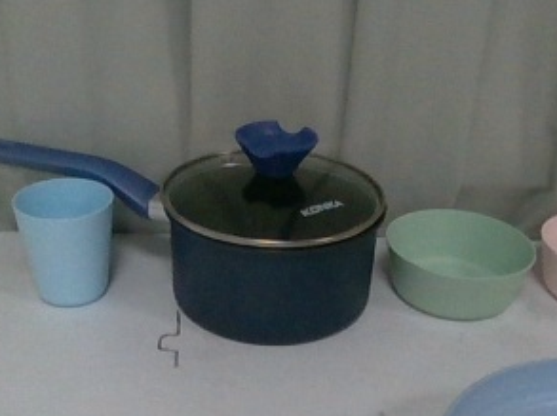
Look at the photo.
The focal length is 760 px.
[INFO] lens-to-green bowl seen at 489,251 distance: 65 centimeters
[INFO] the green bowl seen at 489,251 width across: 11 centimeters
